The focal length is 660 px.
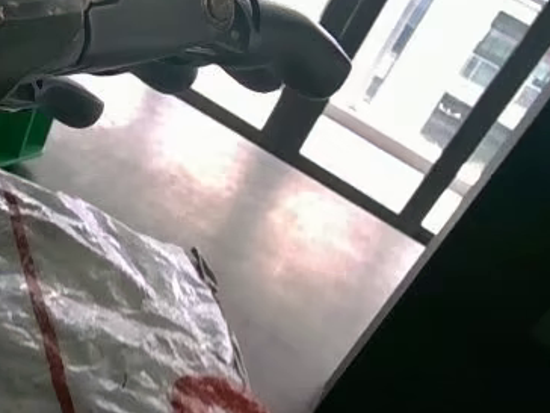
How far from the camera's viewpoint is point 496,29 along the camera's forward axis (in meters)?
2.634

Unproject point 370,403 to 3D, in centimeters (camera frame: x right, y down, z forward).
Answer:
(4.4, 9.3, 31.4)

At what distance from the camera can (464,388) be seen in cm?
29.6

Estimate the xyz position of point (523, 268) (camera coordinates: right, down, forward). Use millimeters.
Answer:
(97, 25, 277)

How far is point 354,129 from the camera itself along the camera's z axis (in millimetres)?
2917

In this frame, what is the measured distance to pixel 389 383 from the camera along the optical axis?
1.011 ft

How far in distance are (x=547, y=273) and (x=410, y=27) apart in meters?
2.592

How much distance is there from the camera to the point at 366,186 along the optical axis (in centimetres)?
295.7

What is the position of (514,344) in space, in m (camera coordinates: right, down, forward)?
(0.097, 0.057, 0.285)

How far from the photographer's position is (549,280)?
0.903 feet

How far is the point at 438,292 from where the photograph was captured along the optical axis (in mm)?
291

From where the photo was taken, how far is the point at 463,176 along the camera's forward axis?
9.255 ft

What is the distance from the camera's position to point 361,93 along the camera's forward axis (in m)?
2.856
